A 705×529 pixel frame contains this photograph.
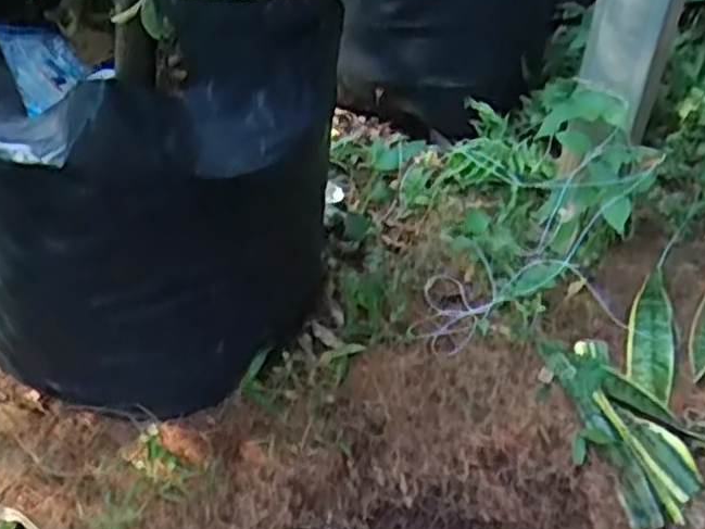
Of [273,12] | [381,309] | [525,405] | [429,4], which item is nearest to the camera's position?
[273,12]

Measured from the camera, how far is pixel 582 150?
0.87 metres

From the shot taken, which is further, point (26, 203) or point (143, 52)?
point (143, 52)

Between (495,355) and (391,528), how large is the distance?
202 millimetres

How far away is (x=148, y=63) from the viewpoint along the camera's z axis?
0.66m

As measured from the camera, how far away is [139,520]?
639 mm

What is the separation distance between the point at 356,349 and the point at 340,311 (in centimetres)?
5.3

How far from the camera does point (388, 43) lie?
1.02 meters

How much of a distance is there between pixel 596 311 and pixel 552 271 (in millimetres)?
62

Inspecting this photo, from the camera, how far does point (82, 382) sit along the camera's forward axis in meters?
0.71

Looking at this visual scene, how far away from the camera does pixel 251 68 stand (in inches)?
23.91

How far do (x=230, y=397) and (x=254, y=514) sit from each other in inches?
4.69

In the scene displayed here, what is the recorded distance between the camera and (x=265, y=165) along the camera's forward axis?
62.5 cm

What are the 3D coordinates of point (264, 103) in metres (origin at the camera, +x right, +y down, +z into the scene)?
(-0.068, -0.124, 0.618)

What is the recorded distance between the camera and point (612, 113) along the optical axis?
30.70 inches

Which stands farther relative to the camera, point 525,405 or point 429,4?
point 429,4

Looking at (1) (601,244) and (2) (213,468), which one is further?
(1) (601,244)

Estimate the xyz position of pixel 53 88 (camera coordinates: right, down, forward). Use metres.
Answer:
(-0.274, -0.161, 0.727)

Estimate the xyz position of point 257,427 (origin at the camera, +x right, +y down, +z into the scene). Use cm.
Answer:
(-8.4, 14.4, 71.9)

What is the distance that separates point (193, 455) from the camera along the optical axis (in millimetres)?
694

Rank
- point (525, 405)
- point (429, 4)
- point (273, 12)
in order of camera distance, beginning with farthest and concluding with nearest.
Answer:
point (429, 4), point (525, 405), point (273, 12)

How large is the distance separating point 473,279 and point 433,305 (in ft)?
0.19

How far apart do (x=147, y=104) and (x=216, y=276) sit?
0.15 meters
